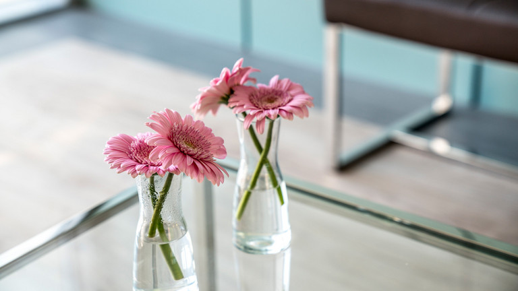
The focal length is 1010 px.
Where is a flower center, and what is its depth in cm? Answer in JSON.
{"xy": [270, 98], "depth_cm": 106.9}
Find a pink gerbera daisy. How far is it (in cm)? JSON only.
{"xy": [187, 145], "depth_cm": 98.0}
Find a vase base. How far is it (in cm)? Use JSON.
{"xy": [262, 242], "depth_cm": 115.6}
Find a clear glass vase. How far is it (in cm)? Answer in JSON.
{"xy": [260, 193], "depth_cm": 112.2}
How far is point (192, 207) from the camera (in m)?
1.280
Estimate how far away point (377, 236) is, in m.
1.207
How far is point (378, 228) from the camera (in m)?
1.215
